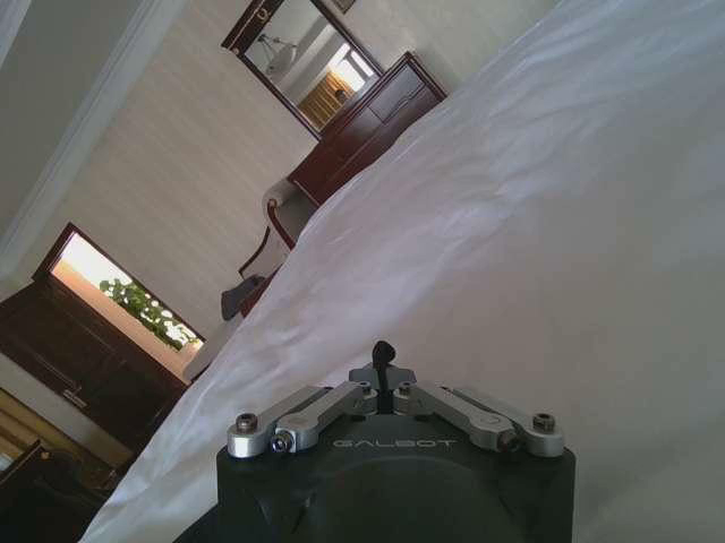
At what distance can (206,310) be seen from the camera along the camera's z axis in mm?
4351

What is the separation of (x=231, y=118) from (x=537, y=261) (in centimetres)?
364.2

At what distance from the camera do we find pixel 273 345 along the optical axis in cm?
52.5

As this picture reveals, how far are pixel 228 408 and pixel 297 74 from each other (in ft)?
10.541

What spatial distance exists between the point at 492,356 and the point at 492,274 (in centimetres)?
7.8

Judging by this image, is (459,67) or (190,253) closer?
(459,67)

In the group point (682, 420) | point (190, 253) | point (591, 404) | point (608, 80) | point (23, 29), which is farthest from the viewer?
point (190, 253)

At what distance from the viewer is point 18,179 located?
3625mm

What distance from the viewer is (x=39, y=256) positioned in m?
4.400

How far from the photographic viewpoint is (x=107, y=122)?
3.650 m

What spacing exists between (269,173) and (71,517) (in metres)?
2.774

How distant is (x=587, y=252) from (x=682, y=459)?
117 mm

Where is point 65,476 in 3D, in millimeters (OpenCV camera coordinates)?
(-1770, 1219, 2675)

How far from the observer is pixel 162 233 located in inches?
159.72

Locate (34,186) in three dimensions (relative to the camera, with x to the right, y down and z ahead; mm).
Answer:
(-2833, -794, 3870)

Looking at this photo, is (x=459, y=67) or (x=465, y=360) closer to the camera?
(x=465, y=360)

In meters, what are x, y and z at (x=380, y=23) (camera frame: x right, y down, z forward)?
(0.158, -1.738, 3.023)

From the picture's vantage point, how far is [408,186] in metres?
0.636

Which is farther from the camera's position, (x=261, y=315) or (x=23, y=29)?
(x=23, y=29)

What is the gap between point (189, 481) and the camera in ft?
1.240

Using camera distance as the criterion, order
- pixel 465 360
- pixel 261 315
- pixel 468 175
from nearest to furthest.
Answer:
pixel 465 360
pixel 468 175
pixel 261 315

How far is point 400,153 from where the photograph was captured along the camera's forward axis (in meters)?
1.004

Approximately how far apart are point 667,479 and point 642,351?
0.146ft
